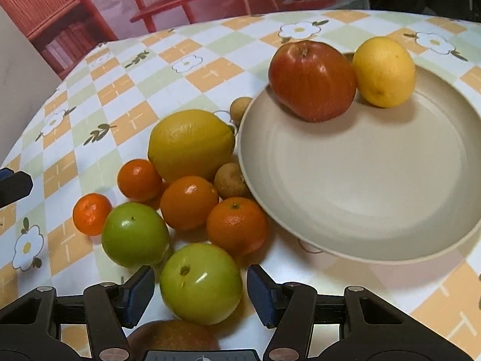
1. If someone said the red apple seen at <312, 78> is to the right of the yellow fruit seen at <385, 70> in this photo, would they be wrong?
Yes
2. Assuming the lens faces south, is the yellow fruit seen at <385, 70> east or west of the green apple seen at <201, 283>?
West
